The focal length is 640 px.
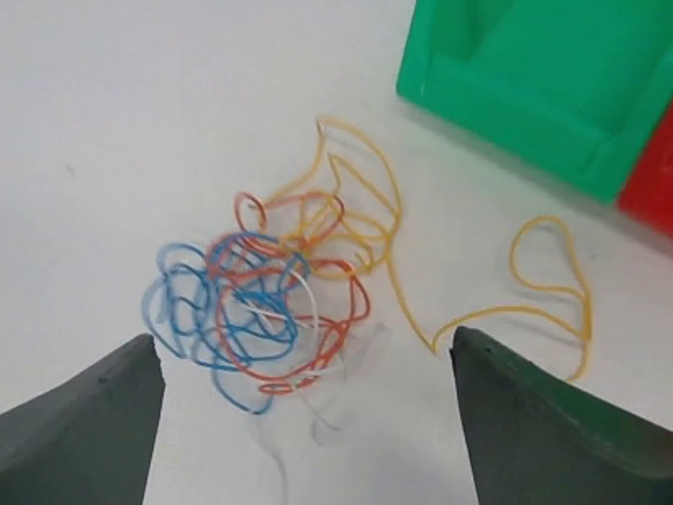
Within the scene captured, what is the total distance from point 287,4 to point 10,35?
22.4 centimetres

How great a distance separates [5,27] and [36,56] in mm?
50

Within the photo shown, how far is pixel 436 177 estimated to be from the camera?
0.341m

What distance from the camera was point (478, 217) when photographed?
0.327 m

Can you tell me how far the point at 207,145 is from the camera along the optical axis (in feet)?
1.274

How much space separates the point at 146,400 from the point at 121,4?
1.304 feet

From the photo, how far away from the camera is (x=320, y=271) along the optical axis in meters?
0.340

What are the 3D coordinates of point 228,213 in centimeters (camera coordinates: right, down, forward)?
(-6.2, -2.2, 36.7)

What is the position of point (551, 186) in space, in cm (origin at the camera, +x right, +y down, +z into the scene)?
(10.7, -3.3, 32.3)

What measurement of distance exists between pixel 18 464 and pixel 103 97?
39.1 cm

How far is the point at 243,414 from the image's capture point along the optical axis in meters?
0.324

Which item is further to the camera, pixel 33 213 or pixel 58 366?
pixel 33 213

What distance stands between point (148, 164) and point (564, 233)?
24.6 cm

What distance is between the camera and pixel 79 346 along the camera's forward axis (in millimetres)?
364

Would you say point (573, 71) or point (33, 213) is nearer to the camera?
point (573, 71)

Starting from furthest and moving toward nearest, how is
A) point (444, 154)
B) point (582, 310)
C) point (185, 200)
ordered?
point (185, 200) > point (444, 154) > point (582, 310)

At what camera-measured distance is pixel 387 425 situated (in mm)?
304

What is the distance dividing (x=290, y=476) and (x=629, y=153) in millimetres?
211

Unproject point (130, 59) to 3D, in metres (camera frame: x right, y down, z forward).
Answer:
(-0.140, -0.130, 0.430)

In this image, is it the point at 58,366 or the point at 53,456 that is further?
the point at 58,366

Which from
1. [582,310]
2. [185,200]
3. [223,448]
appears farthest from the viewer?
[185,200]

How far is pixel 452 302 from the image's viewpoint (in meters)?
0.316

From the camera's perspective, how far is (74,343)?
36.5cm
